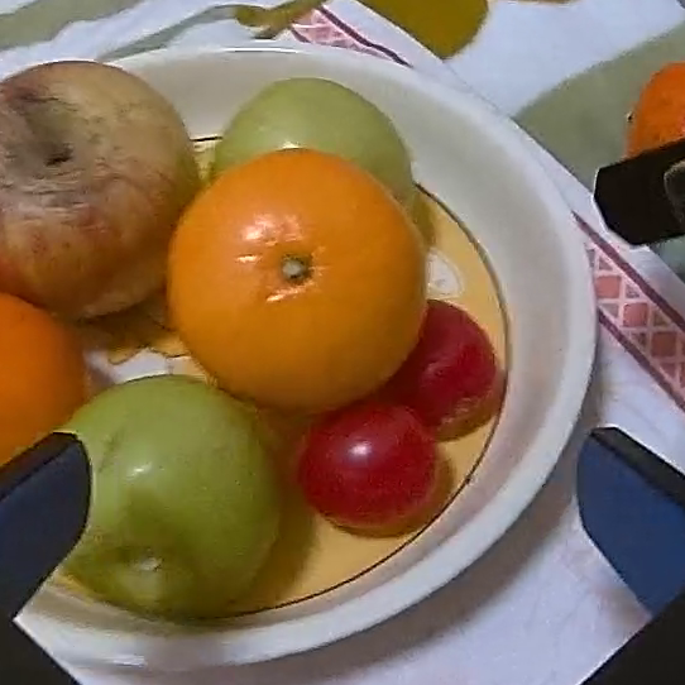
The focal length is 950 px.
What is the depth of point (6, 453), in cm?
20.2
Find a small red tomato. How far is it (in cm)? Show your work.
Pixel: (368, 468)
Opposite edges: (301, 450), (436, 480)
Size in pixels = √((436 - 301)² + (480 - 450)²) = 138 px
True size ≈ 3.2 cm
Depth = focal length × true size / size in pixels = 950 × 3.2 / 138 = 22.0 cm
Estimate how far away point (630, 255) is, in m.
0.27
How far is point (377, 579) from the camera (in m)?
0.19
